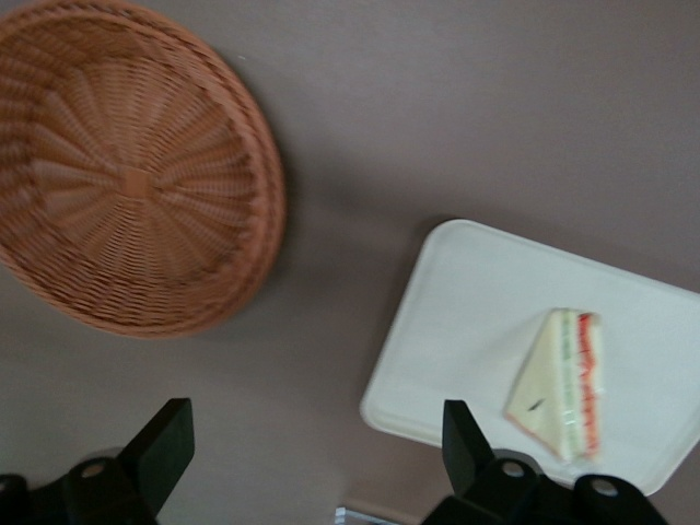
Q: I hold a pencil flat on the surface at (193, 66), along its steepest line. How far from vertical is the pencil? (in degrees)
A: 27
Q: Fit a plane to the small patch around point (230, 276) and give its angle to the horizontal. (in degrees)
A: 61
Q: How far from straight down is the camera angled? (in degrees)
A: 20
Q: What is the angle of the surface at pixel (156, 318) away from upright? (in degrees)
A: 34
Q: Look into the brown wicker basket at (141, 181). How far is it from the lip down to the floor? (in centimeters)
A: 5
